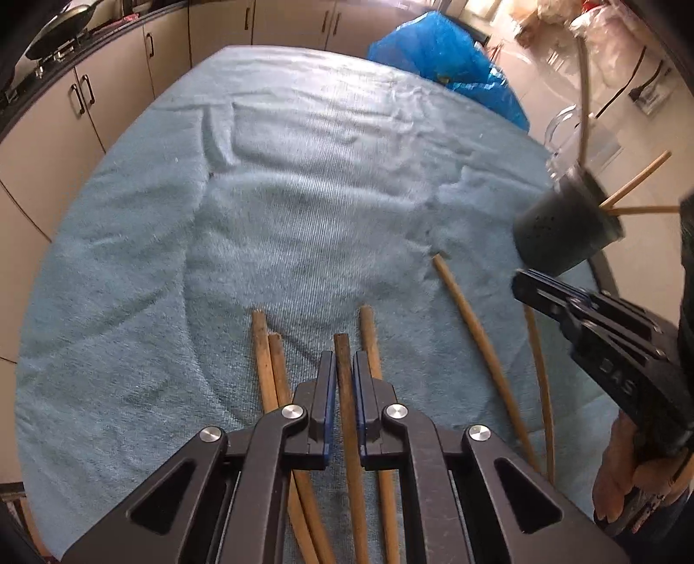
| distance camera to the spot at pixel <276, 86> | 235mm |
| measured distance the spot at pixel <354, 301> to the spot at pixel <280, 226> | 68mm |
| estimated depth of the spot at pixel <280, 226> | 166mm |
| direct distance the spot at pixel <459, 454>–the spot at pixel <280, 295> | 121mm |
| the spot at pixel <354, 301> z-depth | 159mm |
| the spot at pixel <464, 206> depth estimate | 218mm |
